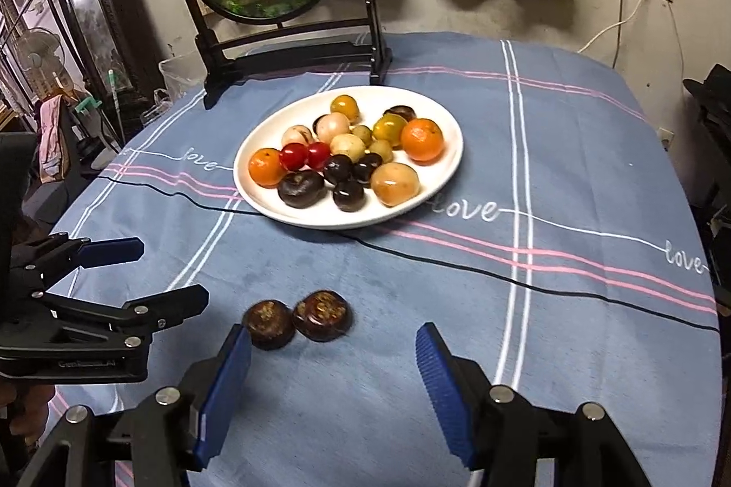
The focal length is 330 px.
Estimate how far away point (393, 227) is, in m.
0.304
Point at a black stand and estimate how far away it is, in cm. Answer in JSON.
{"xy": [226, 71], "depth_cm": 60.5}
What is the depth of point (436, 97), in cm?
42.4
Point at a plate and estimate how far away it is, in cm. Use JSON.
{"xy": [374, 98], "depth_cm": 42.3}
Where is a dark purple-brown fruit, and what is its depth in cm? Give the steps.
Location: (323, 315)
Edge pixels: (300, 331), (345, 302)
Apparent span = √((345 - 300)² + (331 - 302)²) = 54 px
Real span ≈ 4.1 cm
Distance from the camera = focal length × real span / apparent span = 330 × 4.1 / 54 = 25.1 cm
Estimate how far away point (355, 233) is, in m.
0.312
